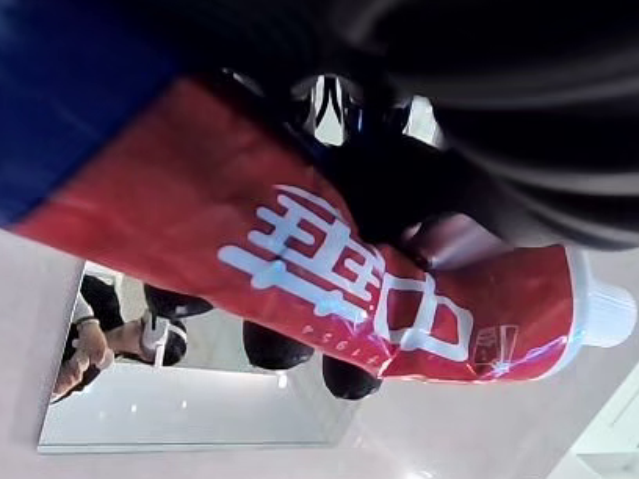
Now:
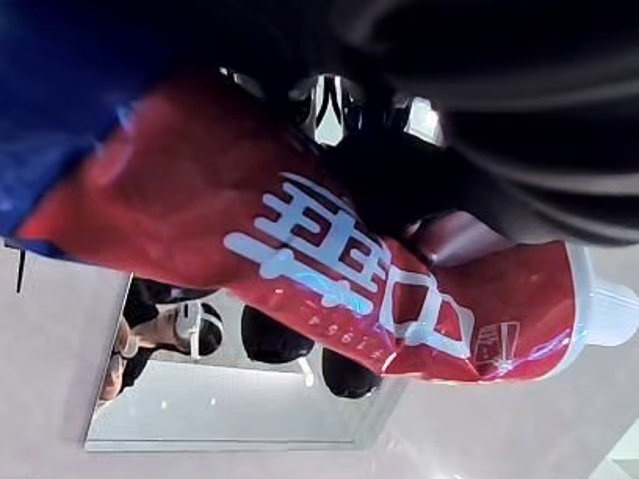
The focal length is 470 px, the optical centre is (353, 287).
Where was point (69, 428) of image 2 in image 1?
[21, 428]
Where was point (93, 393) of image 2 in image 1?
[45, 391]
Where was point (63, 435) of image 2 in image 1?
[14, 436]
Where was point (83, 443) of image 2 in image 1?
[36, 444]
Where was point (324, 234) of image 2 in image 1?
moved
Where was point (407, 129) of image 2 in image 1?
moved
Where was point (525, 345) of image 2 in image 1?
moved
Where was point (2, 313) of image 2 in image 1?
out of view
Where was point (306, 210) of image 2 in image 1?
moved
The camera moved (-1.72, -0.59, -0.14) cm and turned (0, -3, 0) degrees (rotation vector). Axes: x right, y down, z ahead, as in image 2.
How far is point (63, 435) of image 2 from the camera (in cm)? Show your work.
Same point in image 1: (14, 436)
Lens distortion: small
With the camera's turn undone = (14, 436) rotated by (0, 3, 0) degrees = (50, 431)
Shift in x = 50 - 63 = -13 px
Pixels from centre = 50 - 353 = -303 px
Depth = (focal length * move right - pixels from centre * move ahead) / shift = (470 * (-1.72) - (-303) * (-0.14)) / (-13) = (-808.4 - 42.42) / (-13) = -850.82 / (-13) = 65.4 cm
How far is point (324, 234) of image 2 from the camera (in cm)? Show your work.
Same point in image 1: it moved, so can't triangulate
Depth: about 7.9 cm
